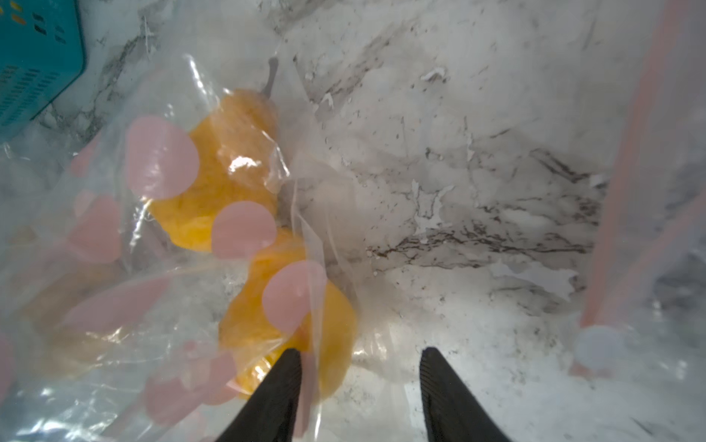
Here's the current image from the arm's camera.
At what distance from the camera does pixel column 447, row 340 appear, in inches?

Roughly 5.2 inches.

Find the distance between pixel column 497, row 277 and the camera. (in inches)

4.7 inches, roughly.

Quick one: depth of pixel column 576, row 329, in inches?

4.3 inches or so.

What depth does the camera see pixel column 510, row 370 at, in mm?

It's 120 millimetres away.

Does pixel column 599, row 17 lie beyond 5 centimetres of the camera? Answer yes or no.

yes

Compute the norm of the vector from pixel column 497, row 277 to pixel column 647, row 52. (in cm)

They're about 9.8 centimetres apart.

